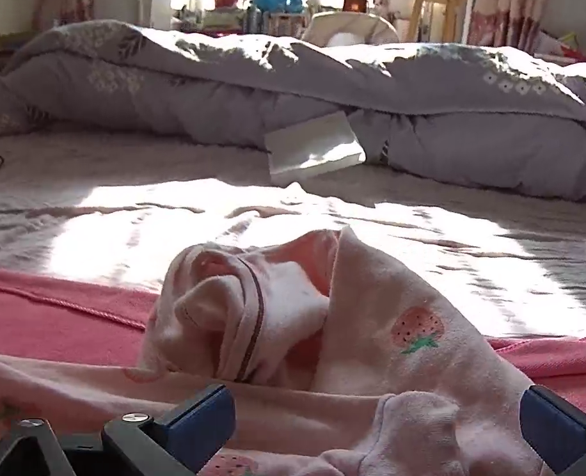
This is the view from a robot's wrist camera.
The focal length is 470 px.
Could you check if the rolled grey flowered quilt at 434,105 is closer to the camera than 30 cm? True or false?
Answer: false
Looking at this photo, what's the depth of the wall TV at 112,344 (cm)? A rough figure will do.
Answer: not in the image
